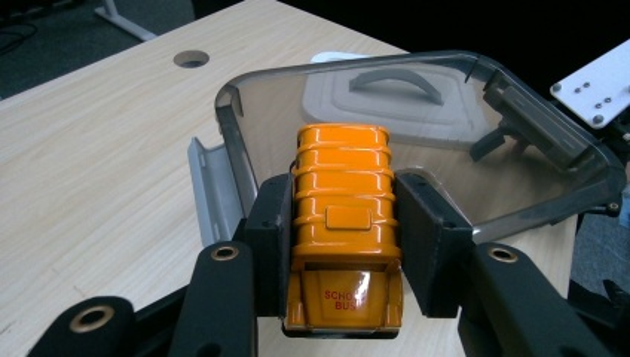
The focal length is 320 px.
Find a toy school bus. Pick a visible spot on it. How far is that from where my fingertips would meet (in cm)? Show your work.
Where the fingertips would meet: pixel (342, 200), depth ≈ 11.4 cm
Toy school bus: pixel (343, 299), depth ≈ 8.7 cm
Ahead = object depth − fingertip depth = 8.7 − 11.4 = -2.7 cm
Right of the fingertips ≈ -0.2 cm
Down from the fingertips ≈ 2.5 cm
Distance = √(ahead² + right² + down²) = √((-2.7)² + (-0.2)² + 2.5²) = 3.7 cm
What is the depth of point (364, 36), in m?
0.56
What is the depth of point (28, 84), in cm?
149.7
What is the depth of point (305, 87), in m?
0.24
